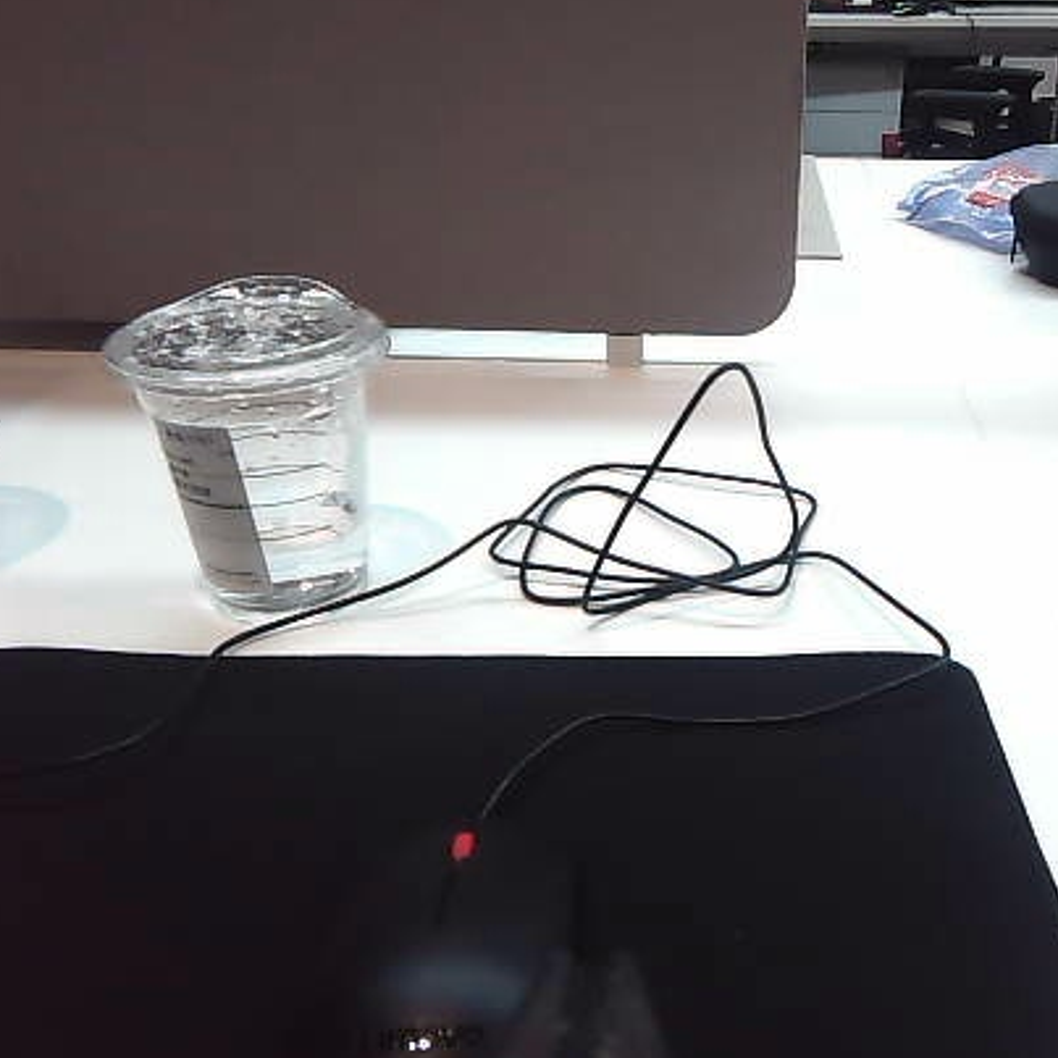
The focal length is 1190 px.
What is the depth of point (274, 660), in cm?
42.9
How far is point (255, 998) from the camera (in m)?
0.29
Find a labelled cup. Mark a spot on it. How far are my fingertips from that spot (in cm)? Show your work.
Where the fingertips would meet: pixel (596, 1007), depth ~ 9.6 cm
Labelled cup: pixel (255, 442), depth ~ 42.0 cm
Forward = object depth - fingertip depth = 42.0 - 9.6 = 32.4 cm
Right of the fingertips ~ -15.0 cm
Down from the fingertips ~ -7.2 cm
Straight-line distance = sqrt(forward**2 + right**2 + down**2) = sqrt(32.4**2 + (-15.0)**2 + (-7.2)**2) = 36.4 cm
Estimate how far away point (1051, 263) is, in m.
0.92
